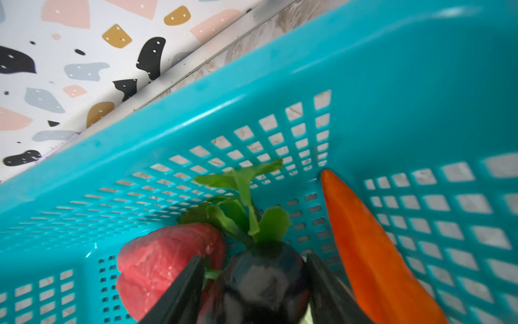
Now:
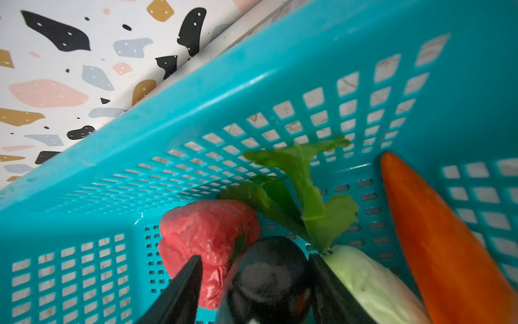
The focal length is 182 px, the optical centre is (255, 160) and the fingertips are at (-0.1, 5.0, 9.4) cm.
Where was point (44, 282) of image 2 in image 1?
out of view
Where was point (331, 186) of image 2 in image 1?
[283, 201]
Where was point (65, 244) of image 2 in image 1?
out of view
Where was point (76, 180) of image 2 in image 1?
[10, 216]
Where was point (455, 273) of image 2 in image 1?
[373, 269]
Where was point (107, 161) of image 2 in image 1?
[47, 195]
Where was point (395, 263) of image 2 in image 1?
[339, 267]
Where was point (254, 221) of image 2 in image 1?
[218, 241]
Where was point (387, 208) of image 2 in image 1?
[328, 217]
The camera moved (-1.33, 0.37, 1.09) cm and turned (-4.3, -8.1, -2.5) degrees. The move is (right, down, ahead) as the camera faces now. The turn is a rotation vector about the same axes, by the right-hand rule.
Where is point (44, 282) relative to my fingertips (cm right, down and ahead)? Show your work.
Same point in image 1: out of view, so can't triangulate
Depth by eye ≈ 15.8 cm
Right of the camera ≈ -18.4 cm
Down from the camera ≈ 9.9 cm
From the fingertips = (right, down, depth) - fingertips = (-18.4, 9.9, 15.8) - (-0.1, 5.0, 9.4) = (-18.3, 4.9, 6.4) cm
Between the fingers? no
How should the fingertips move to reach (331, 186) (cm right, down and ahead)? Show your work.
Same point in image 1: (283, 201)
Lens distortion: small
Without the rotation = (283, 201) rotated by (4.3, 8.1, 2.5) degrees = (308, 190)
Shift in x = 308 - 331 = -23 px
Pixels from centre = 308 - 255 = 53 px
Depth = (focal length × move right - pixels from centre × move ahead) / shift = (182 × (-1.33) - 53 × 1.09) / (-23) = (-242.06 - 57.77) / (-23) = -299.83 / (-23) = 13.0 cm
Right of the camera = (x - centre x) × depth / focal length = (331 - 255) × 13.0 / 182 = 5.4 cm
Down from the camera = (y - centre y) × depth / focal length = (186 - 160) × 13.0 / 182 = 1.9 cm
From the fingertips = (right, down, depth) - fingertips = (5.4, 1.9, 13.0) - (-0.1, 5.0, 9.4) = (5.5, -3.1, 3.6) cm
Between the fingers? no
